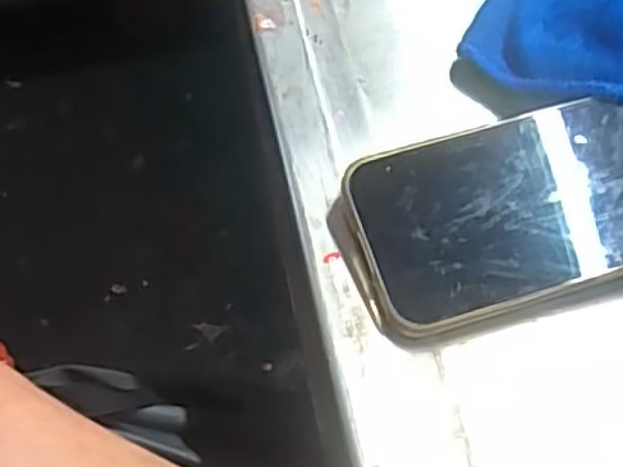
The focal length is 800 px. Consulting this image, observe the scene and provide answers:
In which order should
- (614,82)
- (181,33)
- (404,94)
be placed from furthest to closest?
(181,33) → (404,94) → (614,82)

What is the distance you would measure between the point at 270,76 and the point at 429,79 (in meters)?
0.078

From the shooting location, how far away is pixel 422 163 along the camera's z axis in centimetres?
32.9

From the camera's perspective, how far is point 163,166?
47.02 inches

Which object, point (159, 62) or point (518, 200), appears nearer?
point (518, 200)

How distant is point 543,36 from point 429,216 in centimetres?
11.2

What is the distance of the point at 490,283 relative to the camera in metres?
0.308

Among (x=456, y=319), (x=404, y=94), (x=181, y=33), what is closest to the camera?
(x=456, y=319)

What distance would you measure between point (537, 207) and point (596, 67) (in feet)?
0.227

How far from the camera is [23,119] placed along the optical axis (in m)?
1.208

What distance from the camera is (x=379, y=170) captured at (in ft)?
1.081

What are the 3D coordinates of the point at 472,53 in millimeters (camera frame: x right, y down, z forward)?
(75, -83, 372)

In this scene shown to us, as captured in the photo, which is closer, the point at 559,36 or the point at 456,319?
the point at 456,319

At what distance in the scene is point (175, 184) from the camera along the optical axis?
1181mm

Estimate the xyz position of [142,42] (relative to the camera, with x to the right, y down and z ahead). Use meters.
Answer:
(-0.255, -0.288, 1.218)

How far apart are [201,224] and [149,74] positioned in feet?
0.828

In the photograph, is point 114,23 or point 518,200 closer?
point 518,200

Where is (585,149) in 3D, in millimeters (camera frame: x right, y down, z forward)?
(113, -35, 330)

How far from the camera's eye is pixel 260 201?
1140 millimetres

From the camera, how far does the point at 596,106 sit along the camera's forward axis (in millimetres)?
337

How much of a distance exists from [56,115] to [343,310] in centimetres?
101.2

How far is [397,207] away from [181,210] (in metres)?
0.880

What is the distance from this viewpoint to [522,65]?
361mm
